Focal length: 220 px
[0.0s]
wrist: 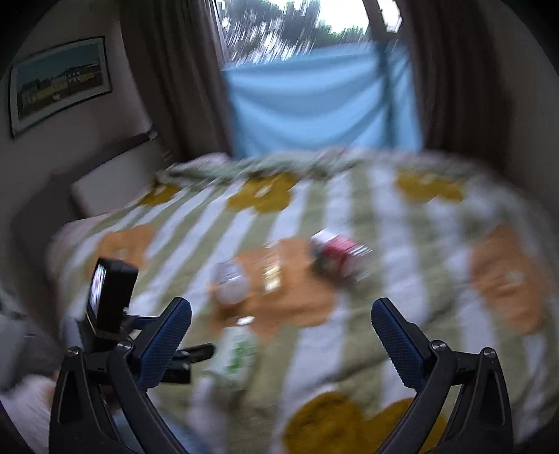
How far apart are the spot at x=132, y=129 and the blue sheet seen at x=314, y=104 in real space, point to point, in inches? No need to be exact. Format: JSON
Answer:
{"value_in": 41}
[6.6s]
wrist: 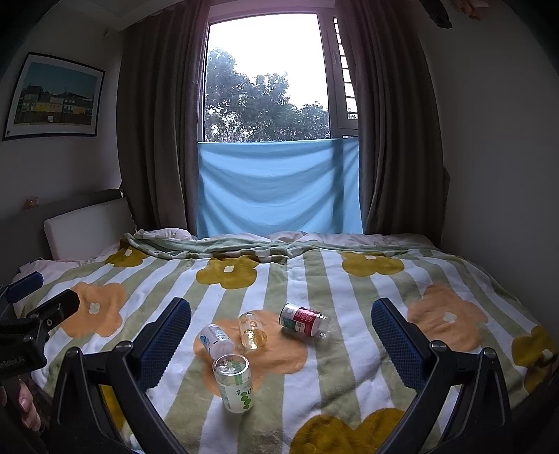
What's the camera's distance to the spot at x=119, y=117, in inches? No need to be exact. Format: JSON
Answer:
{"value_in": 35}
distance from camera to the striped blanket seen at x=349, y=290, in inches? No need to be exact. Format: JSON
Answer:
{"value_in": 24}
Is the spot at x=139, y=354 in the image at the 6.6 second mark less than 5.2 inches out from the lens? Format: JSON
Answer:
{"value": true}
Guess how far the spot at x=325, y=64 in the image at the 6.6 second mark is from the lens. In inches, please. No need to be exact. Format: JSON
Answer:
{"value_in": 39}
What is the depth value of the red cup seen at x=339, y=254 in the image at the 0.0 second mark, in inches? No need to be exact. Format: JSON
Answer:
{"value_in": 14}
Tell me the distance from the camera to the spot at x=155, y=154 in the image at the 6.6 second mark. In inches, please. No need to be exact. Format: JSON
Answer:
{"value_in": 38}
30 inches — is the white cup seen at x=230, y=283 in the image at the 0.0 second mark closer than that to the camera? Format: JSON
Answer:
{"value": true}
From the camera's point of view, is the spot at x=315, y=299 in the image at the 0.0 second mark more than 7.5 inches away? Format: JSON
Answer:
{"value": true}
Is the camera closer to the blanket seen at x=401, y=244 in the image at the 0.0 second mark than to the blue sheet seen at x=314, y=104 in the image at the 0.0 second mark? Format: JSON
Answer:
{"value": true}
